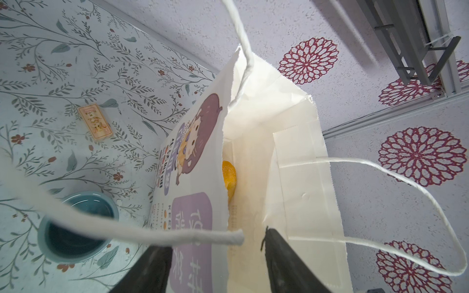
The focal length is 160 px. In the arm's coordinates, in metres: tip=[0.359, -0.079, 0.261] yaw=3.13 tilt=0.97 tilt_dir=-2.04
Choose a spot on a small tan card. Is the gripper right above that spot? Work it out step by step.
Small tan card: at (96, 123)
Going straight down, the gripper lands at: (219, 239)
Gap right in the image ≈ -0.098 m
Gap up in the image ≈ 0.151 m
Image right, in the arm's axes = (cos(yaw), sin(yaw)) = (cos(3.13), sin(3.13)) = (-1.000, 0.012)
Image up, in the arm's axes = (-sin(yaw), cos(yaw)) = (-0.012, -1.000)
Move = gap right × image right + gap up × image up = -0.098 × (-1.000, 0.012) + 0.151 × (-0.012, -1.000) = (0.096, -0.152) m
Target = tip + move = (0.359, -0.079) + (0.096, -0.152) = (0.455, -0.231) m
Length of the move = √(0.096² + (-0.152)²) = 0.180 m
Lined up (within 0.02 m)? 0.180 ≥ 0.02, so no
